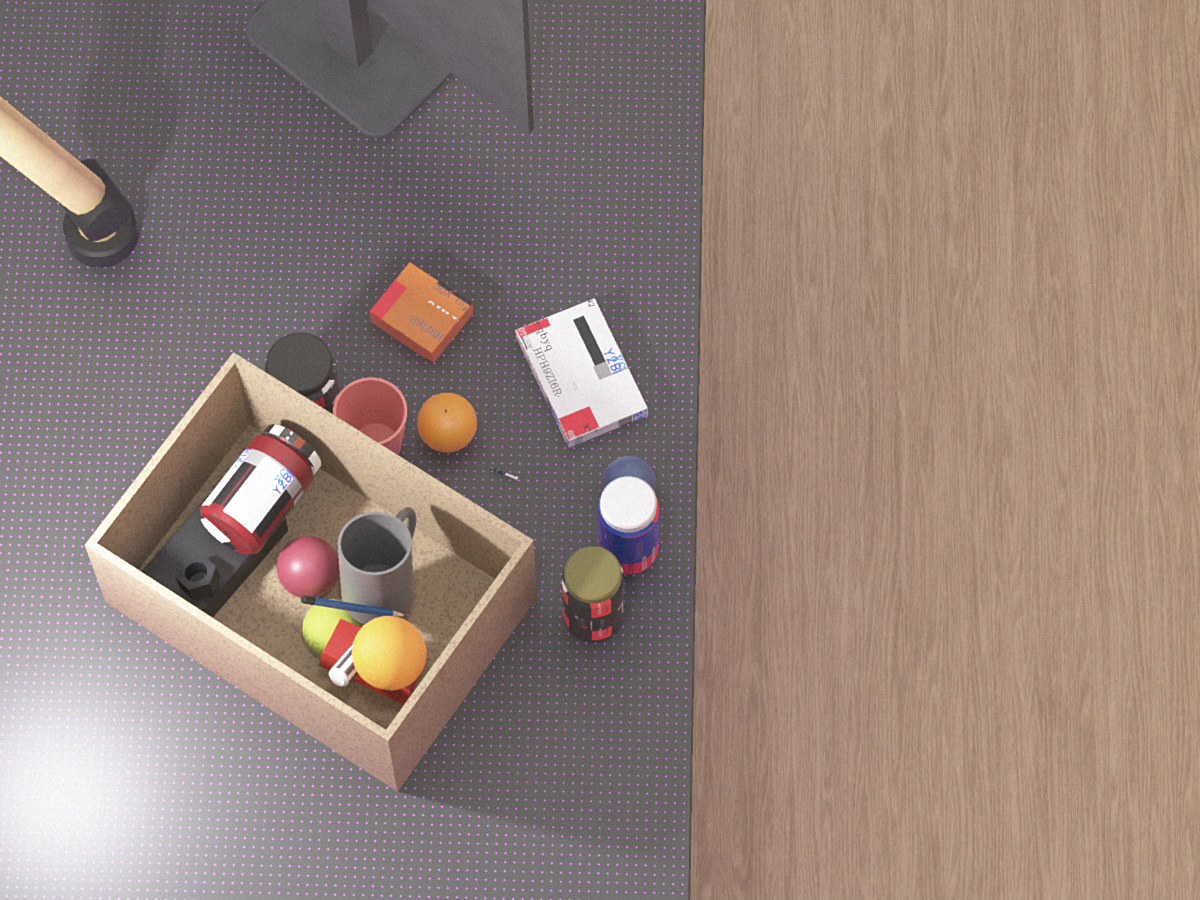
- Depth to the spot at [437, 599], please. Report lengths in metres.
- ~4.12 m
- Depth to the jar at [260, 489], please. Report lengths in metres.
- ~4.04 m
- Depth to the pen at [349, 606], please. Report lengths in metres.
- ~3.98 m
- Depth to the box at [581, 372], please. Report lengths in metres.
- ~4.20 m
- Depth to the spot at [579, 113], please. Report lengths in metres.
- ~4.34 m
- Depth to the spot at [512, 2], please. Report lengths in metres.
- ~3.95 m
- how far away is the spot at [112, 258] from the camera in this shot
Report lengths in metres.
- ~4.25 m
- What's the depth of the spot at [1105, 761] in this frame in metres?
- ~4.76 m
